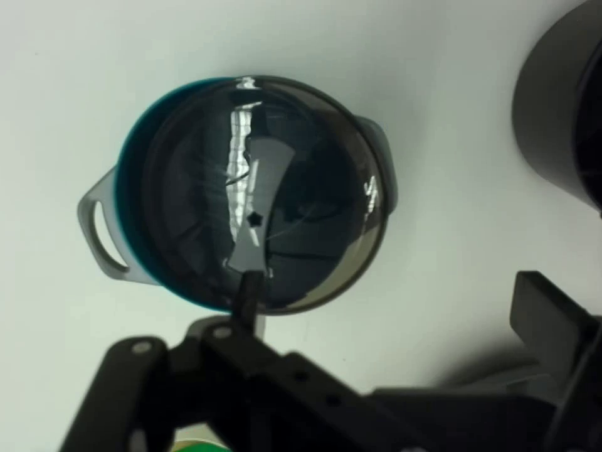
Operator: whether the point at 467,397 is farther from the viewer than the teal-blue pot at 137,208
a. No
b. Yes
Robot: a
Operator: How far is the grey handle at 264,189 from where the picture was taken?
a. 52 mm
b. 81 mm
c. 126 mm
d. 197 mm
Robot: d
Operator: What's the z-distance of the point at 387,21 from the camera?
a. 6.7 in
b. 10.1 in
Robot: b
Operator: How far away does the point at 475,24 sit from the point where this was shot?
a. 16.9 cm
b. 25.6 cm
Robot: b
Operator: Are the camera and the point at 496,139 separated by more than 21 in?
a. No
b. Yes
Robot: a
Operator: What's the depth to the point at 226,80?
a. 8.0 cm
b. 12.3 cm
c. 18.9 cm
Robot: c
